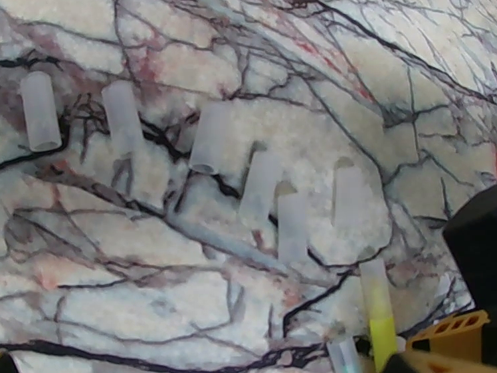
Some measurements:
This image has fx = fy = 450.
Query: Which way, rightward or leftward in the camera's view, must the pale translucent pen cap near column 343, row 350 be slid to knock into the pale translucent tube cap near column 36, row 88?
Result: leftward
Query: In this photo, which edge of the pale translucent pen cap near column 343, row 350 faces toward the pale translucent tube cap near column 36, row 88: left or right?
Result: left
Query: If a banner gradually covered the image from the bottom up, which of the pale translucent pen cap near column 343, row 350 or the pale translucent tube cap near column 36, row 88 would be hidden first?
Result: the pale translucent pen cap
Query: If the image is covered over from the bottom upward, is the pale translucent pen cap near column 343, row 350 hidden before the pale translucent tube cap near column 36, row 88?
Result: yes
